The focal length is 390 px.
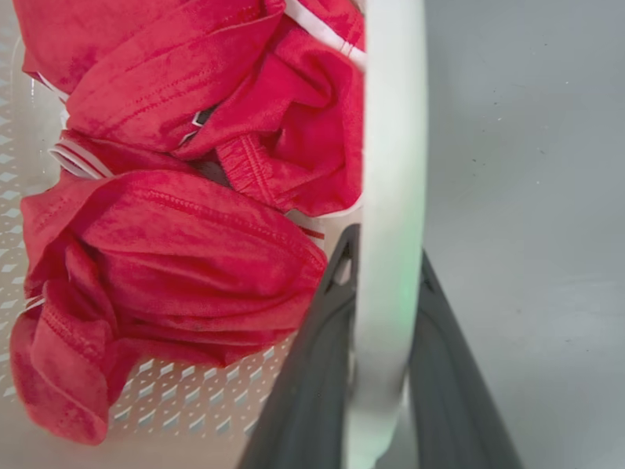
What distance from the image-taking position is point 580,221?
0.27 meters

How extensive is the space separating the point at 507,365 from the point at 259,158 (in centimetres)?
25.7

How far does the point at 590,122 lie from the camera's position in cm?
25.5

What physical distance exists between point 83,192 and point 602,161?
0.34 m

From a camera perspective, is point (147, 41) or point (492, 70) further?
point (492, 70)

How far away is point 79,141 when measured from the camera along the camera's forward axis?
230mm

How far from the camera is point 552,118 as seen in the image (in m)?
0.26

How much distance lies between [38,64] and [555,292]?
14.89 inches

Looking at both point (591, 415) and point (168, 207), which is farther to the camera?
point (591, 415)

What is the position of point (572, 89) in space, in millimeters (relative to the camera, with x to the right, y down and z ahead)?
(191, -108, 254)

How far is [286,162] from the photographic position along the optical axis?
0.22 metres

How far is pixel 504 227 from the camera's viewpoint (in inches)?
11.35

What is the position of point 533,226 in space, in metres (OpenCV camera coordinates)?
(0.174, -0.006, 0.284)

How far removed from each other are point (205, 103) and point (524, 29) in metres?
0.23

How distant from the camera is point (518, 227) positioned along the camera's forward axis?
287 mm

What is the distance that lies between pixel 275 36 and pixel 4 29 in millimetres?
196

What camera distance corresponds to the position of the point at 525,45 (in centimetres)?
25.8

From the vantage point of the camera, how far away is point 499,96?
27.3 cm

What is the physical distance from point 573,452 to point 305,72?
1.205ft

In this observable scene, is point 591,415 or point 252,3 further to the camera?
point 591,415

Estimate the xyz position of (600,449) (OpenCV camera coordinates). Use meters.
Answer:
(0.241, 0.183, 0.296)
